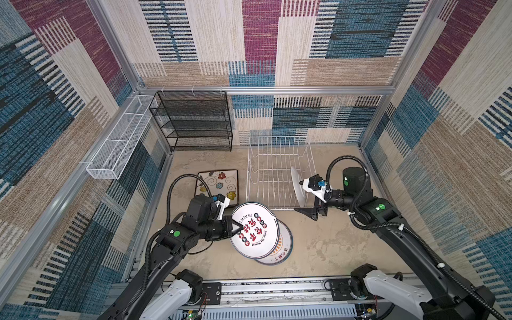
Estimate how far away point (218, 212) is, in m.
0.602
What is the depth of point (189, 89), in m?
0.929
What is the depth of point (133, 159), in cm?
92.5
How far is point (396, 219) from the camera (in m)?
0.495
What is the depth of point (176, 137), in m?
1.164
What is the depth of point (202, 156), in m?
1.187
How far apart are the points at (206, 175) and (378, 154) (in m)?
0.943
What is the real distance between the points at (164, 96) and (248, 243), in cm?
76.4
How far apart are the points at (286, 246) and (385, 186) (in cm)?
63.7
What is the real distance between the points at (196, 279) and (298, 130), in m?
0.897
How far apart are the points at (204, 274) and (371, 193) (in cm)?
67.0
